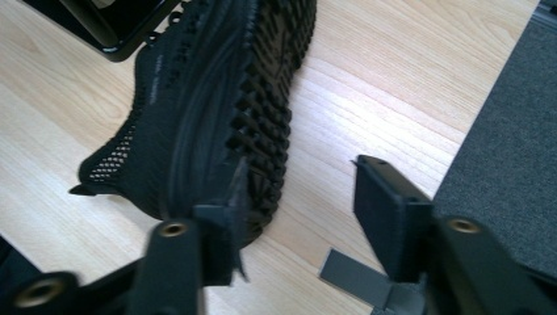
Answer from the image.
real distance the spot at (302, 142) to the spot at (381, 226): 137mm
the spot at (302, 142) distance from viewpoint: 216mm
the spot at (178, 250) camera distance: 62mm
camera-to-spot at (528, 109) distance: 923mm
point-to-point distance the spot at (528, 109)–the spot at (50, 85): 1221mm
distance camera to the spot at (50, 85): 239mm
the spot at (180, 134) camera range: 137mm
